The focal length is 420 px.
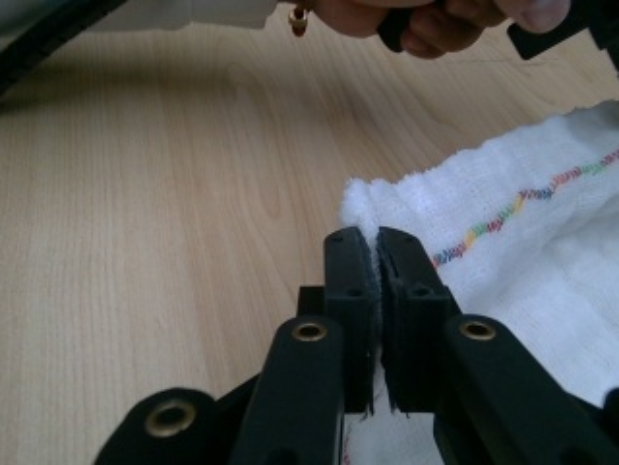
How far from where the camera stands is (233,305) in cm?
17.9

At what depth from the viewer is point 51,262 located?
180mm

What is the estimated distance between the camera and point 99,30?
0.765ft

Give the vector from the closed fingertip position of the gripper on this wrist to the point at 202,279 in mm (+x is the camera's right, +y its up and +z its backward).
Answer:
(-61, -14, -72)

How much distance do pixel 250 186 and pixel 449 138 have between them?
131mm

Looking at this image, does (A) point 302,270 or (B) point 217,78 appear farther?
(B) point 217,78

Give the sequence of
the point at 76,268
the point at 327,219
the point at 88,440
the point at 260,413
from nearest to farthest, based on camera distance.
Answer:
the point at 260,413, the point at 88,440, the point at 76,268, the point at 327,219

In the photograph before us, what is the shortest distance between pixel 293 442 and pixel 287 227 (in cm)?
15.8

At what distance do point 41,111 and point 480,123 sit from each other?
0.851 feet

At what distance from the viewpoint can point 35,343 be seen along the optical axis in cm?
16.1

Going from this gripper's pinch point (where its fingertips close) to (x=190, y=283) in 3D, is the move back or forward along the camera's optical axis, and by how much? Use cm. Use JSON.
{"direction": "forward", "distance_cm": 7.0}

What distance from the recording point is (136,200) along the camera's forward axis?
0.666 feet

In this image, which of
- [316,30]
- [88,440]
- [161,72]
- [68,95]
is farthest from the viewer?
[316,30]

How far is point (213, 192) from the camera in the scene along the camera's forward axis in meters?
0.211

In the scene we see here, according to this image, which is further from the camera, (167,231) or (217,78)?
(217,78)

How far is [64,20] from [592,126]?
0.243 m

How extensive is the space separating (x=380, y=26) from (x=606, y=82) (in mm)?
253

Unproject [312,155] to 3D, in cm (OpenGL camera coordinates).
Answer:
(0.2, 4.3, -23.5)

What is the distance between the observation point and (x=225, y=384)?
0.525ft

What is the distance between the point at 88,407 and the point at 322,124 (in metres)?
0.182

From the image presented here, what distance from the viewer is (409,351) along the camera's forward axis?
2.96 inches

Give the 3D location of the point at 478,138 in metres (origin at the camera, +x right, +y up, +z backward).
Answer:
(0.109, 0.061, -0.265)

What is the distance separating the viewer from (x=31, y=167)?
0.206 m

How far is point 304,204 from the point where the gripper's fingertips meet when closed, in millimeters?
107

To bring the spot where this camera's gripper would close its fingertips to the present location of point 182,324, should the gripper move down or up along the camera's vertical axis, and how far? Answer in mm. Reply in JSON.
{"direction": "down", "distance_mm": 30}

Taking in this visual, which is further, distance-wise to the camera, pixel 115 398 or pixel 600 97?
pixel 600 97

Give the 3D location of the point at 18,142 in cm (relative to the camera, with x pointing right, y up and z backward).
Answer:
(-14.2, 4.4, -21.4)
